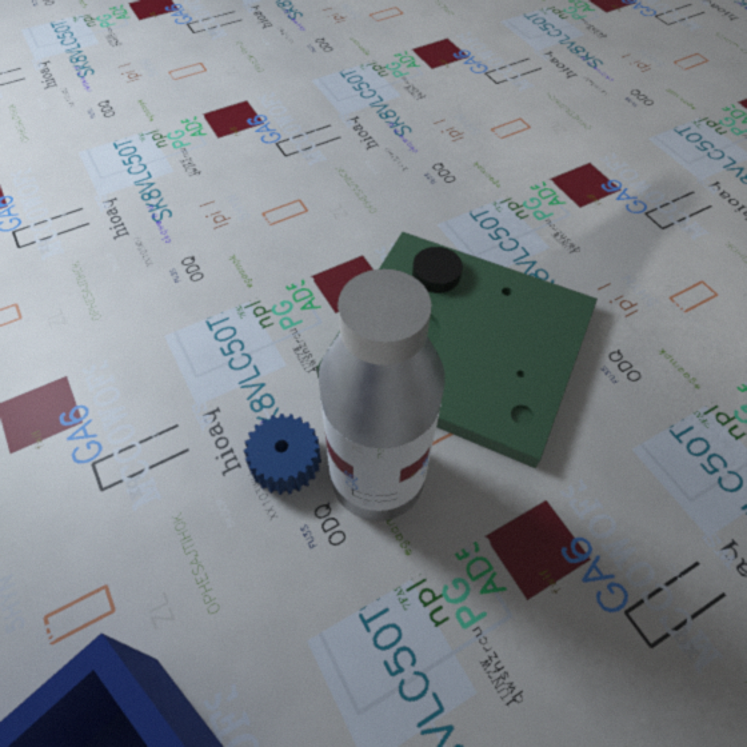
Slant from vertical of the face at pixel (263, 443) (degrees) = 90
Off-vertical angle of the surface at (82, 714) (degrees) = 0
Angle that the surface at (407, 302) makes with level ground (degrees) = 0
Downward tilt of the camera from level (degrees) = 58
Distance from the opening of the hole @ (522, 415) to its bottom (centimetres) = 0.3
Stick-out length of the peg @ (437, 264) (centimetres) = 0.9
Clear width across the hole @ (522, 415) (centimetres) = 1.2
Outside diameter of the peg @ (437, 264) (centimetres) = 3.0
